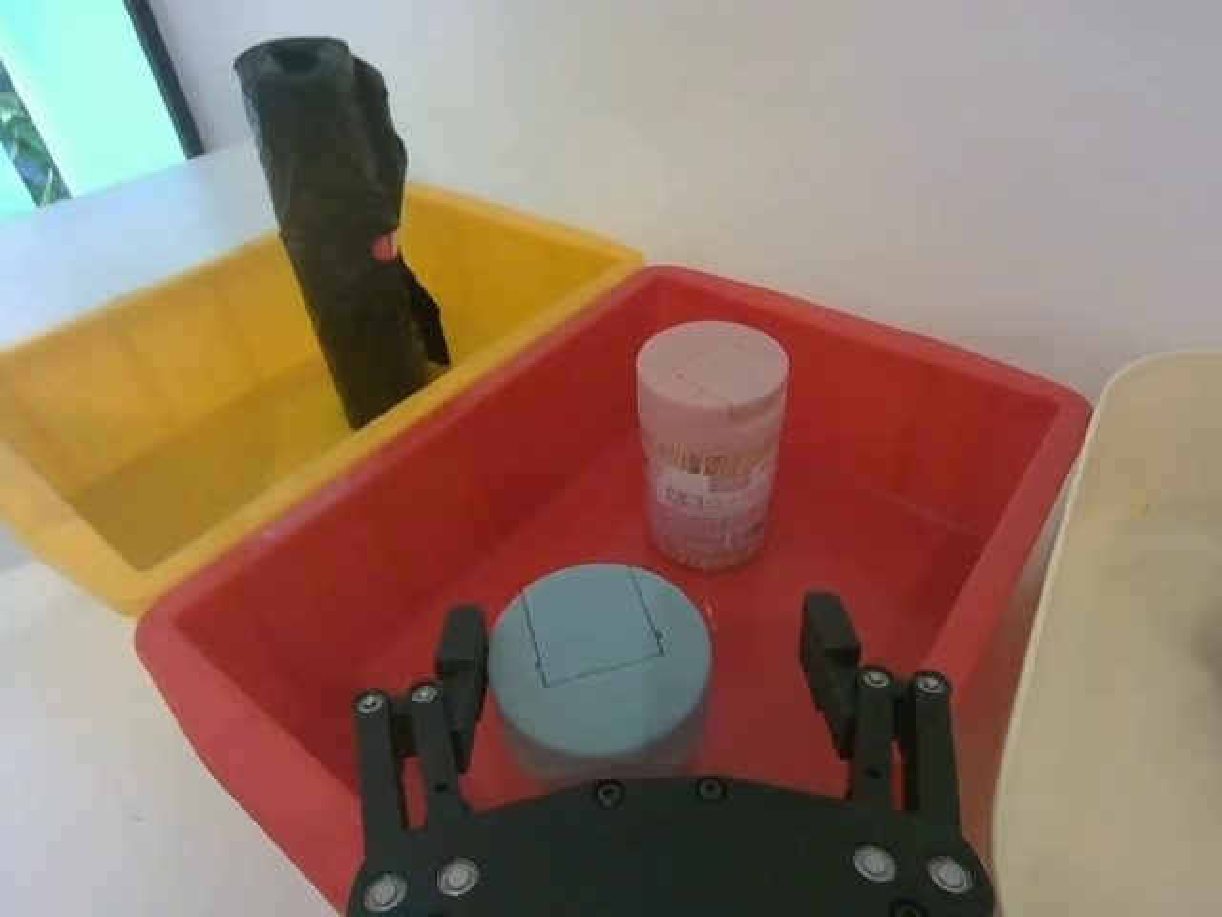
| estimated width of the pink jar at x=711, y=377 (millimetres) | 44 |
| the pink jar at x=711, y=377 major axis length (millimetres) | 89 |
